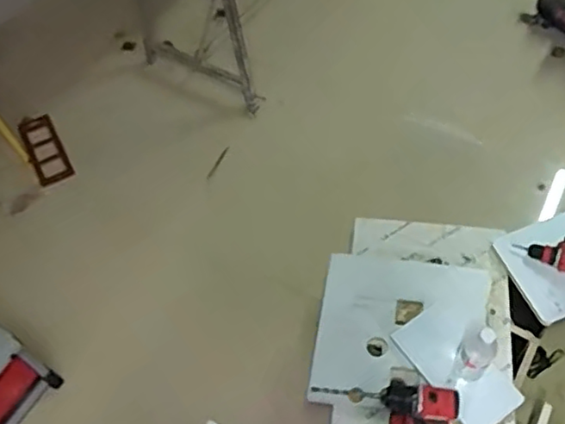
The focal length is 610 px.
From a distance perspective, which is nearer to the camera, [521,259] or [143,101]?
[521,259]

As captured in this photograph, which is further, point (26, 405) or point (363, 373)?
point (26, 405)

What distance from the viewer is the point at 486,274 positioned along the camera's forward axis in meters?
1.441

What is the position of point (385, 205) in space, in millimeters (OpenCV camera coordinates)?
(438, -27, 2511)

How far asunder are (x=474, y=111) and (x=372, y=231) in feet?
3.522

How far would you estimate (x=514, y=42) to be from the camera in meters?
2.267

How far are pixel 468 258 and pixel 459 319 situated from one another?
0.634 feet

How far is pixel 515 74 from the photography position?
224.2 cm

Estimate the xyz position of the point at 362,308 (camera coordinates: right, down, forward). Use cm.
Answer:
(19.4, 22.8, 143.2)

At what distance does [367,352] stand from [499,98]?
1370mm

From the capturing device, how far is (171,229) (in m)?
2.091

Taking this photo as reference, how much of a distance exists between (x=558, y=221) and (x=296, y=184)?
1155mm

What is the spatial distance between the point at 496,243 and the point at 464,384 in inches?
15.07

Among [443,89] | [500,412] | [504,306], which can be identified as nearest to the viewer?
[500,412]

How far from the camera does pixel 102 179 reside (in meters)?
1.975

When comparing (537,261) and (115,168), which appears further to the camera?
(115,168)

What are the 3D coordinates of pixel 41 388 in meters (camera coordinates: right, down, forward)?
(-0.562, 0.419, 1.531)

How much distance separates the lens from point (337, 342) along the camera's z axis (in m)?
1.416

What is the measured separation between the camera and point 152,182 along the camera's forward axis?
2.039 meters

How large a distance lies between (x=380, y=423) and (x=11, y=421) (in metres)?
0.864

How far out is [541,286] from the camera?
4.599 feet

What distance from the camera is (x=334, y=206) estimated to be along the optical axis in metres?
2.499

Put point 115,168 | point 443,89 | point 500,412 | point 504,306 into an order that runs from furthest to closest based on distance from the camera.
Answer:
point 443,89
point 115,168
point 504,306
point 500,412
